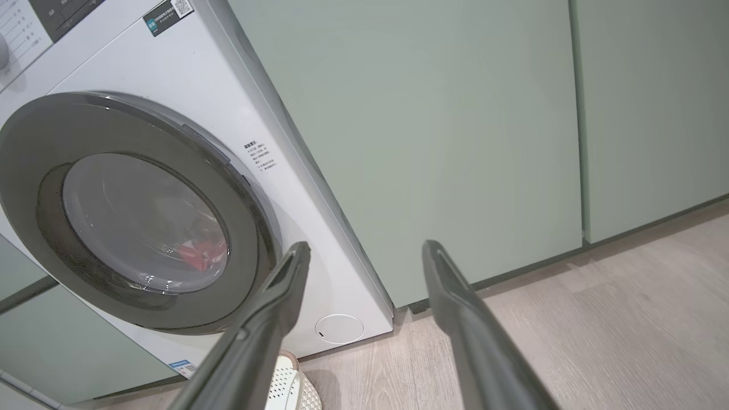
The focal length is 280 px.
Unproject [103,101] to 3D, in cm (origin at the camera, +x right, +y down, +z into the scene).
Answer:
(-35.4, -17.2, 35.9)

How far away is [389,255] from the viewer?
22.63 inches

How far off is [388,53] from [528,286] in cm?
60.0

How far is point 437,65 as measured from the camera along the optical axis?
1.314 ft

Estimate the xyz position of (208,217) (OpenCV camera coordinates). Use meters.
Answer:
(-0.319, -0.022, 0.561)

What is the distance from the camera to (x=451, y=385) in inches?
22.00

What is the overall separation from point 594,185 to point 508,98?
0.841ft

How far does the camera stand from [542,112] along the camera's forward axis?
1.444 ft

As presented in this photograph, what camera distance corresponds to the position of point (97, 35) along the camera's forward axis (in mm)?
354

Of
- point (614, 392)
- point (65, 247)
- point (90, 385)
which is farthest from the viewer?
point (90, 385)

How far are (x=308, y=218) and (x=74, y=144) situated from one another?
377mm

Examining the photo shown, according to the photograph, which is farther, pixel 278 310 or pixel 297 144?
pixel 297 144

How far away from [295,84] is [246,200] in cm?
19.2

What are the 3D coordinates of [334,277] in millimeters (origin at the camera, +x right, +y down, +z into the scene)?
(-64, 104, 584)

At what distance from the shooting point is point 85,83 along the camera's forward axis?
1.255ft

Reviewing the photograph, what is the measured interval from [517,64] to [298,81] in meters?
0.325

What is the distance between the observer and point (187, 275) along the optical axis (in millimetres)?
641

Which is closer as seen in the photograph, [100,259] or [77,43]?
[77,43]

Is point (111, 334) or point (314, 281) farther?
point (111, 334)

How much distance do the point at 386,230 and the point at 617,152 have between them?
43.4 cm

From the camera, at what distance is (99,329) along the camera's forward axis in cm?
68.5

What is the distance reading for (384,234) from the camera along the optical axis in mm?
547

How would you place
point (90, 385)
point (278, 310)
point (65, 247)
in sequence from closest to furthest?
1. point (278, 310)
2. point (65, 247)
3. point (90, 385)
